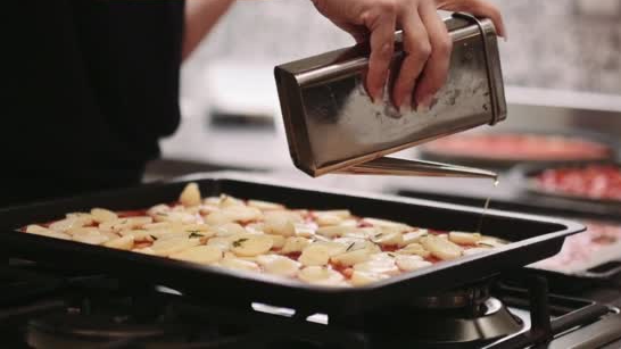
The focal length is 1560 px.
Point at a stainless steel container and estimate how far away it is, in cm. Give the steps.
Position in the image: (383, 130)
Edges: (286, 130), (502, 82)
Size in pixels = √((502 − 286)² + (130 − 82)²) = 221 px
Real size ≈ 15.5 cm
Depth = focal length × real size / size in pixels = 1560 × 15.5 / 221 = 109.4 cm
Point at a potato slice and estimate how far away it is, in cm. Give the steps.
Position in the image: (233, 215)
Edges: (205, 218), (261, 212)
Size in pixels = √((261 − 205)² + (218 − 212)²) = 56 px
Real size ≈ 4.5 cm
Depth = focal length × real size / size in pixels = 1560 × 4.5 / 56 = 125.4 cm
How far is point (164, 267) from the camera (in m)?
1.017
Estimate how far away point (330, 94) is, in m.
1.076
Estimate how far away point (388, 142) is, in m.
1.111
